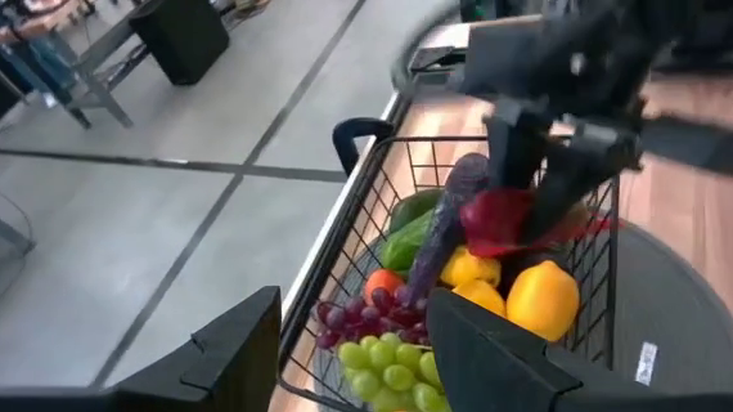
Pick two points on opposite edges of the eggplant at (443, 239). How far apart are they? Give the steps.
Physical size ≈ 14.1 cm
Edge pixels: (420, 297), (479, 153)
Apparent size = √((479 - 420)² + (297 - 153)²) = 156 px
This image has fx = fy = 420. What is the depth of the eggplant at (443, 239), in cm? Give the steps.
Depth = focal length · physical size / apparent size = 420 · 14.1 / 156 = 38.0 cm
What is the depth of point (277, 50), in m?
3.051
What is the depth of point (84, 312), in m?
1.997
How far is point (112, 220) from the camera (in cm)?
241.0
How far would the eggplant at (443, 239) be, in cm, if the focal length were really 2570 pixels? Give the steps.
Depth = focal length · physical size / apparent size = 2570 · 14.1 / 156 = 232.3 cm
